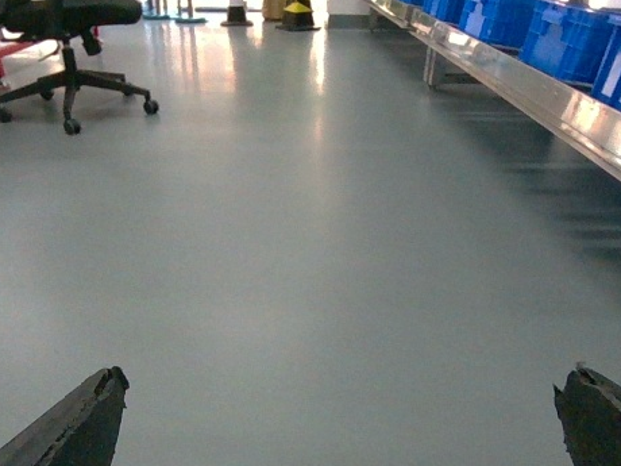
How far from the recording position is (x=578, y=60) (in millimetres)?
1286

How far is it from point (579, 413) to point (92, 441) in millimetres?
83

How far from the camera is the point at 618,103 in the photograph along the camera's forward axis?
3.559ft

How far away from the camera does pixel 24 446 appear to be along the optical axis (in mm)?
76

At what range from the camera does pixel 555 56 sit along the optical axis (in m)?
1.371

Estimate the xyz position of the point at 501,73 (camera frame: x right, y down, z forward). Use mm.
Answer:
(525, -439, 1535)

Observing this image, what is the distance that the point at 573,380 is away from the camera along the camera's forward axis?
9.7 cm

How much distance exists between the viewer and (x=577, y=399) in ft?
0.309

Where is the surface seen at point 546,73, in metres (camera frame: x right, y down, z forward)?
(0.556, -0.376, 1.318)

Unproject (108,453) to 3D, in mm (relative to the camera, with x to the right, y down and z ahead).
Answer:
(-36, 39, 93)

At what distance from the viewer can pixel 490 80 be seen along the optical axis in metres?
1.608

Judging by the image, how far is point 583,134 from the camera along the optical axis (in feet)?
3.690

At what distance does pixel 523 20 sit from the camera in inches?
65.26
